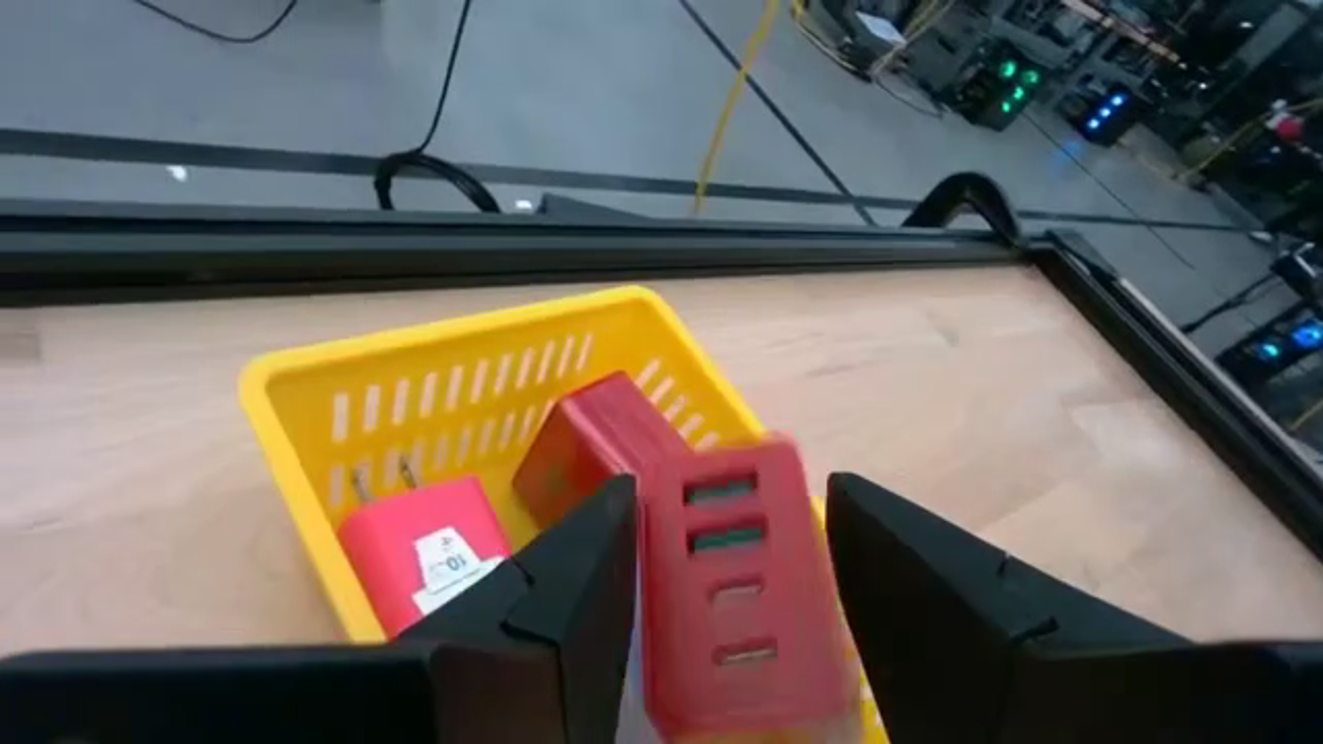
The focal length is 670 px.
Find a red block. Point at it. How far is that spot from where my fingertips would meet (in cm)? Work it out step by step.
Where the fingertips would meet: at (729, 496), depth ≈ 11.0 cm
Red block: at (747, 670), depth ≈ 8.5 cm
Ahead = object depth - fingertip depth = 8.5 - 11.0 = -2.5 cm
Right of the fingertips ≈ 0.0 cm
Down from the fingertips ≈ 1.8 cm
Distance = √(ahead² + right² + down²) = √((-2.5)² + 0.0² + 1.8²) = 3.1 cm
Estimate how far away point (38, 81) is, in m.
1.265
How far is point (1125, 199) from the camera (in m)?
4.663
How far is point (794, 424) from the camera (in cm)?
28.5
